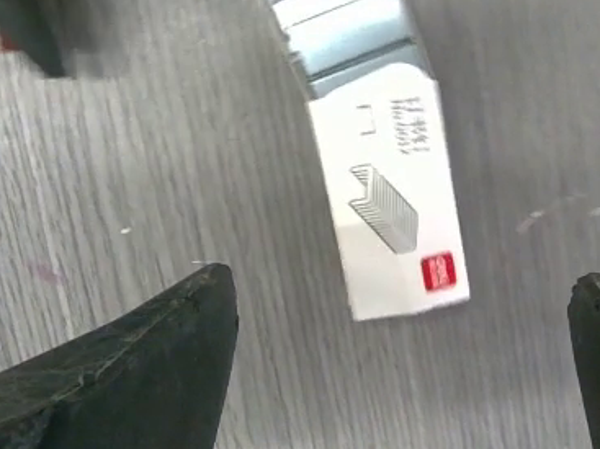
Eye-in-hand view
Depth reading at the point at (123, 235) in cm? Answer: 18.9
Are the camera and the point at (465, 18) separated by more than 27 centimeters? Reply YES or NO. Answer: NO
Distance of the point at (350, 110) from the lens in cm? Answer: 16.4
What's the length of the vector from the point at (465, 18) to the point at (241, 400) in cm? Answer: 11.8
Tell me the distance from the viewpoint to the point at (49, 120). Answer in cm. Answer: 18.3
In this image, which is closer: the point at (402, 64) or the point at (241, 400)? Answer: point at (402, 64)
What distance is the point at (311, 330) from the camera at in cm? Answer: 19.4
